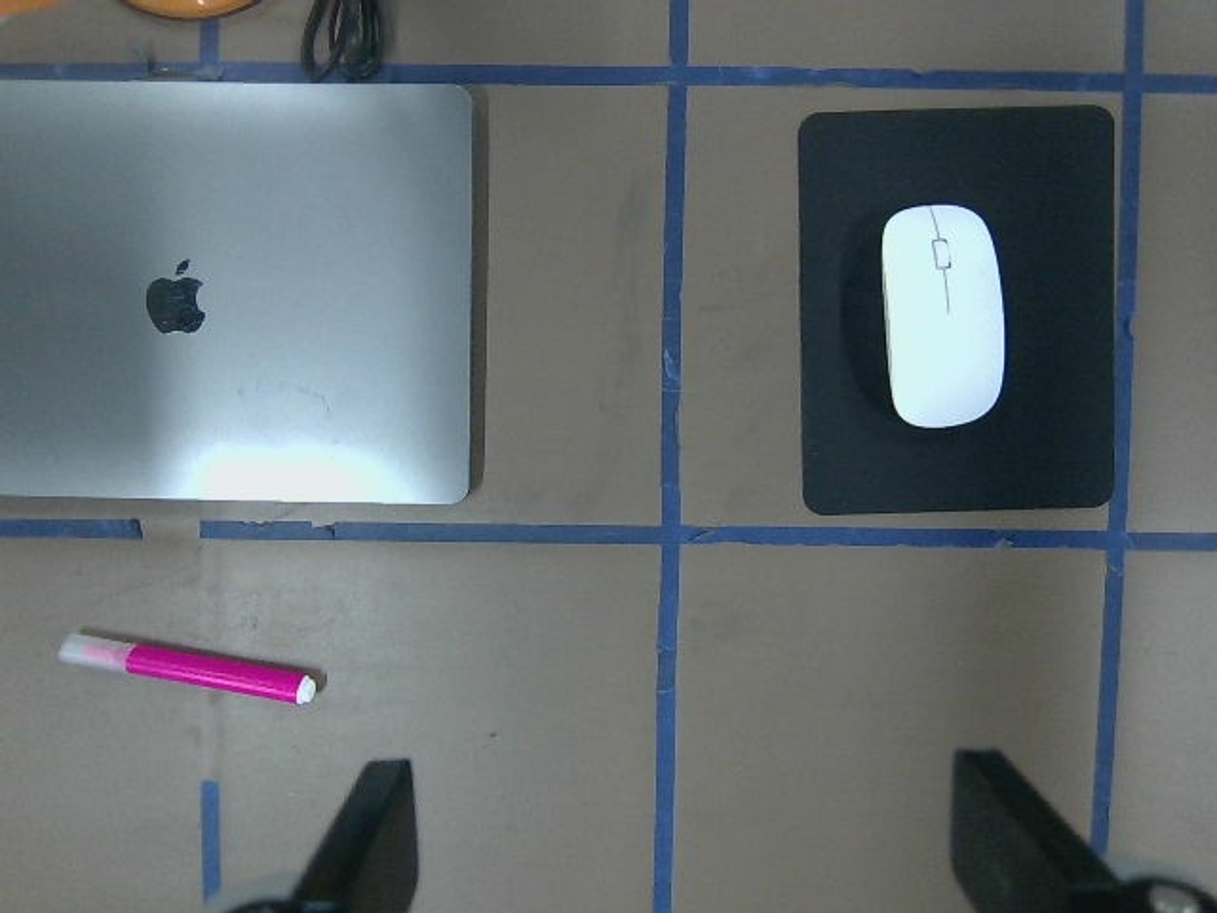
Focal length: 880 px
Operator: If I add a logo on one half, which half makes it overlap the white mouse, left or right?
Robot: right
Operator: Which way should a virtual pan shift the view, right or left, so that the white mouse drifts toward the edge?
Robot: left
